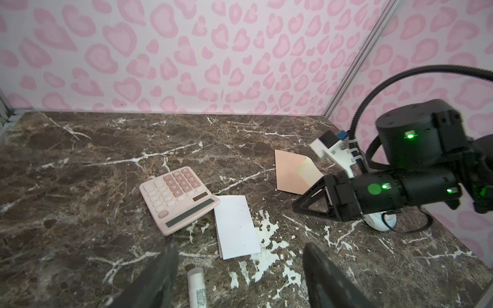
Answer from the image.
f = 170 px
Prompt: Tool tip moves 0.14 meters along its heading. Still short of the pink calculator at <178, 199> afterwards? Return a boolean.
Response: True

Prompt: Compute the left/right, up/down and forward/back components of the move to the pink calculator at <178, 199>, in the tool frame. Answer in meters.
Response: You'd move 0.122 meters to the left, 0.149 meters down and 0.217 meters forward.

